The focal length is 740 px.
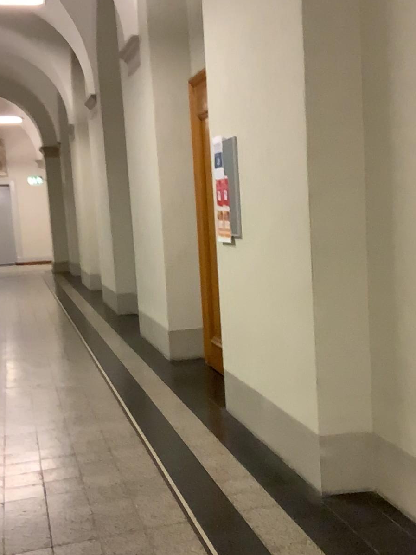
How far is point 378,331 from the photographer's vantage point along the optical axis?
11.5 ft

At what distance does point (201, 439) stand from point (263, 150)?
181cm

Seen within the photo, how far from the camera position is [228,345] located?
195 inches

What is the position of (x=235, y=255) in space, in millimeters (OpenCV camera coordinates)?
(174, -139, 4666)

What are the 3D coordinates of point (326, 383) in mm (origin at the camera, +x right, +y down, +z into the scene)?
(571, 515, 3561)

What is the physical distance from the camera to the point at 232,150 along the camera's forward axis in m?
4.57

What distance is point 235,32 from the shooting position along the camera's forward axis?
4.26 meters

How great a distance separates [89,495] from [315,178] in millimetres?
1927

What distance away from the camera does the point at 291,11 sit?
3.40m

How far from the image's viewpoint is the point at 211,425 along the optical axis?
4.85 m

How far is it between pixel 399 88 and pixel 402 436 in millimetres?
1525

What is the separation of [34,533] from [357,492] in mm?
1528

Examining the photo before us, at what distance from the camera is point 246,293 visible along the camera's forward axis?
4.49 metres

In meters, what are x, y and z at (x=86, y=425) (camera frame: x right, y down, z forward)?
(-0.81, 0.99, 4.96)

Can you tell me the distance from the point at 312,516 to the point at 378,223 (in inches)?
53.9

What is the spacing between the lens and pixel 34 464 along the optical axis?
168 inches

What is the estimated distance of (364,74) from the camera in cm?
337
